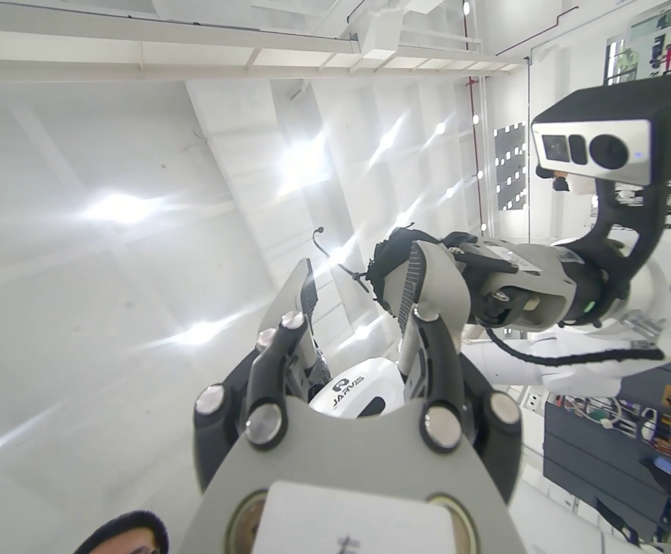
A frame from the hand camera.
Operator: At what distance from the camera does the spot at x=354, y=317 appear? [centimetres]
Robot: Around 427.3cm.
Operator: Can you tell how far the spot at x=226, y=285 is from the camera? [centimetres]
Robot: Around 274.7cm.
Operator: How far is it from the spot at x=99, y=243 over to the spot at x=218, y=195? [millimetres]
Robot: Around 1069mm.
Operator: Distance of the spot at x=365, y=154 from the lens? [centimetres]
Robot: Around 375.9cm.
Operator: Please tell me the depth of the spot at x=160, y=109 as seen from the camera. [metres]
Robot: Around 2.276m.
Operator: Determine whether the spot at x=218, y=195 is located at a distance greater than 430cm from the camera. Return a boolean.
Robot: False
